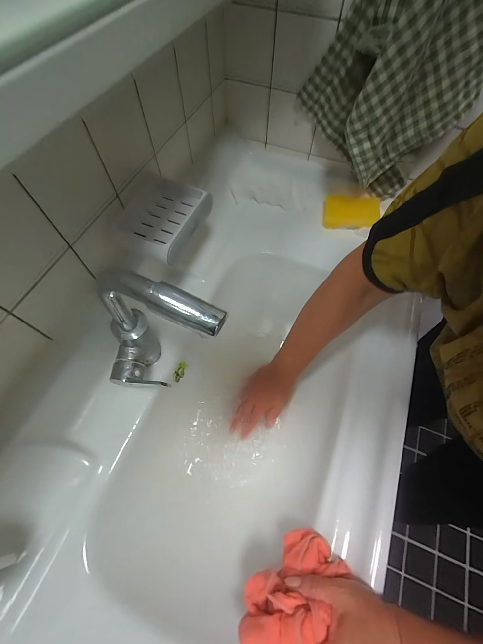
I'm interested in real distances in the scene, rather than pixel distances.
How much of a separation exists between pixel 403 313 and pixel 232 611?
0.479 meters

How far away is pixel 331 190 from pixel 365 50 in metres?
0.238

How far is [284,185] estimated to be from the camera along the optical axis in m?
0.606

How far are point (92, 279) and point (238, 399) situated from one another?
12.96 inches

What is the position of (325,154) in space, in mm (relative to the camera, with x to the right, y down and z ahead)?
(172, -342, 561)

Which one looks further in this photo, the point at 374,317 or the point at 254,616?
the point at 374,317

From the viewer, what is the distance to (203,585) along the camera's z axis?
1.196 feet

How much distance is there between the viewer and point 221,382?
1.730 feet

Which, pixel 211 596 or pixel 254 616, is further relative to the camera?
pixel 211 596

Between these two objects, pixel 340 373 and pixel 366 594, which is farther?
pixel 340 373

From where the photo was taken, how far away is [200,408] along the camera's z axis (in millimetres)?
516

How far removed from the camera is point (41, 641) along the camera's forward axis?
34.6 cm

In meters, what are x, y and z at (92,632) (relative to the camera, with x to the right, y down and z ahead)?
(-0.200, 0.417, 0.370)

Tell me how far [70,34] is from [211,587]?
545 mm

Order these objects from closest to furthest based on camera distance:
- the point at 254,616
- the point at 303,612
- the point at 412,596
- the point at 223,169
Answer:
the point at 303,612, the point at 254,616, the point at 223,169, the point at 412,596

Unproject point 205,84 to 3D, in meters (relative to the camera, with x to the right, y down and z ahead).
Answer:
(-0.058, -0.385, 0.445)

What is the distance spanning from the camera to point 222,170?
0.570 metres

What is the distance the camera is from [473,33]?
13.25 inches

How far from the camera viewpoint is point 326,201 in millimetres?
581

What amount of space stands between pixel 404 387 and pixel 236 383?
281mm

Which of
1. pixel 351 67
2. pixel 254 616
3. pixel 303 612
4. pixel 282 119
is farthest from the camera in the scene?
pixel 282 119

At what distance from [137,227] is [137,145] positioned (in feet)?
0.375

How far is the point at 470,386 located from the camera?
262mm
